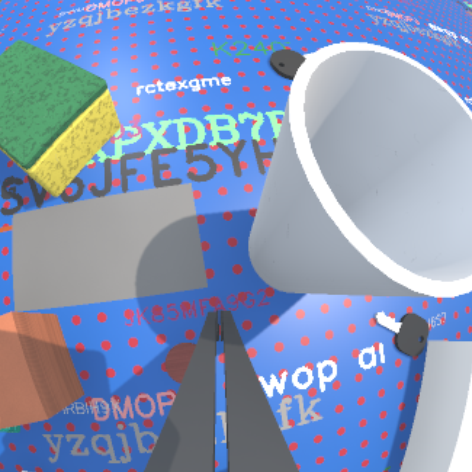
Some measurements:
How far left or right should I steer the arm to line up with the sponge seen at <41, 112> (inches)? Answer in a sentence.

To line the gripper up with the sponge seen at <41, 112>, it needs to move 3 inches to the left.

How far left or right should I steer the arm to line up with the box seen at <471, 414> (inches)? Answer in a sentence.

To line the gripper up with the box seen at <471, 414>, it needs to move 5 inches to the right.

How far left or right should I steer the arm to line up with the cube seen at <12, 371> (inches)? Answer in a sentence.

To line the gripper up with the cube seen at <12, 371>, it needs to move 3 inches to the left.

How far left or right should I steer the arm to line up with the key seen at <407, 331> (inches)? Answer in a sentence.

To line the gripper up with the key seen at <407, 331>, it needs to move 4 inches to the right.

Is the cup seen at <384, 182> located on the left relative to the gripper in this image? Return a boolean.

False

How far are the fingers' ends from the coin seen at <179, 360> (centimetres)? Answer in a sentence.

The Euclidean distance from the gripper fingertips to the coin seen at <179, 360> is 3 centimetres.

